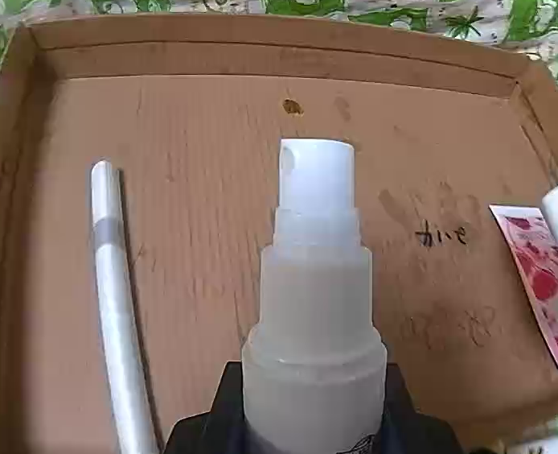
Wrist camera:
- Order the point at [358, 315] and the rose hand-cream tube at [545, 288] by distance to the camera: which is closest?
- Going with the point at [358, 315].
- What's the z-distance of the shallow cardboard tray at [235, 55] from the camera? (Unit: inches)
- About 9.9in from the camera.
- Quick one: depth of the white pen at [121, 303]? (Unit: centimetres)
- 17.6cm from the camera.
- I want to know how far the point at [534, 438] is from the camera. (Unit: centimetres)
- The point at [534, 438] sits about 18.9cm away.
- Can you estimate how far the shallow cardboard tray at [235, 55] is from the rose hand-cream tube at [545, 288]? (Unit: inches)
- Roughly 7.8in in a straight line.
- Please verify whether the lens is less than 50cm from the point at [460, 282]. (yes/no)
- Yes
